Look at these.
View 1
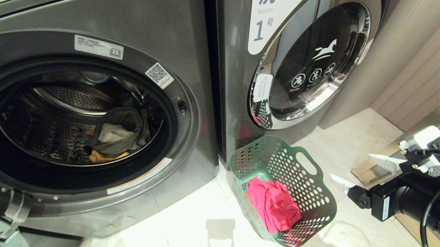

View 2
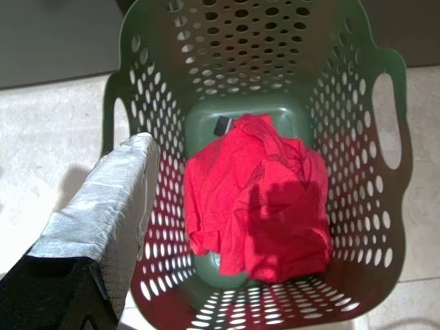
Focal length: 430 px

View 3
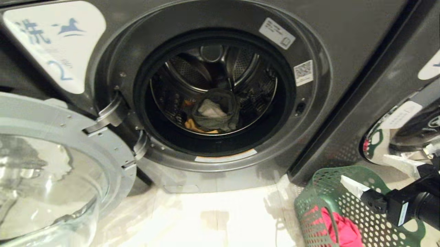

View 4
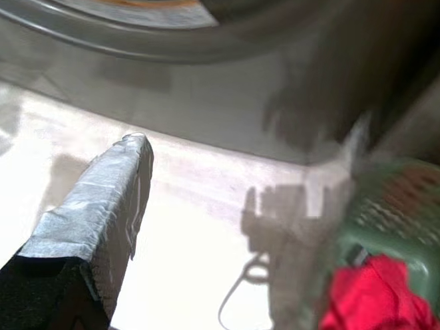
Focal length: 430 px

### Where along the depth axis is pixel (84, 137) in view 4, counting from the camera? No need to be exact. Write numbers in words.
seventy-six centimetres

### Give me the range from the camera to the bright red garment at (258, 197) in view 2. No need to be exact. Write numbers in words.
sixty-two centimetres

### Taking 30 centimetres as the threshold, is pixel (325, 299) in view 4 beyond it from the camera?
yes

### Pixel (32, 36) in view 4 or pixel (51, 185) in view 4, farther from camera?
pixel (51, 185) in view 4

